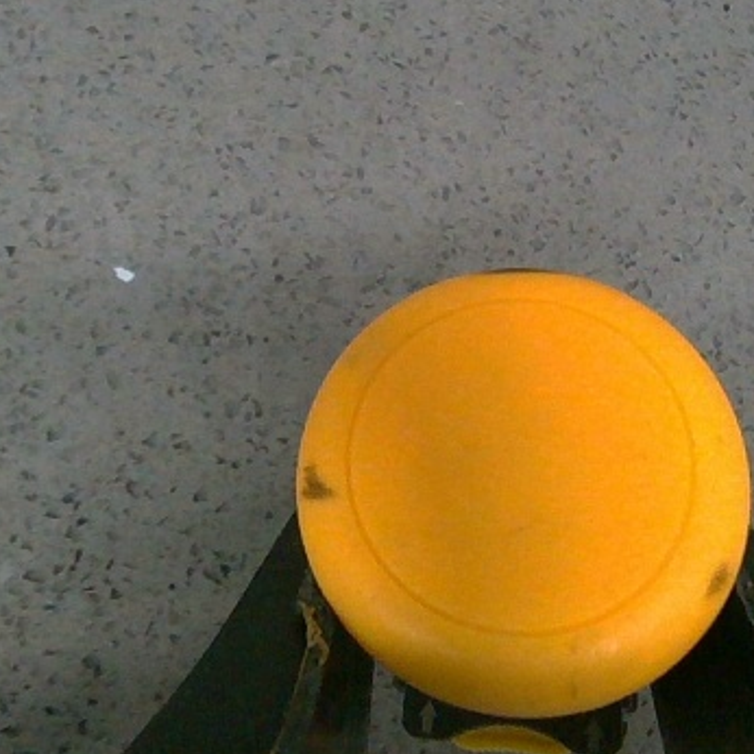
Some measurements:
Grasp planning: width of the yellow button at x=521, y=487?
3.7 cm, roughly.
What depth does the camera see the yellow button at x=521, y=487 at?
Roughly 6.9 cm from the viewpoint.
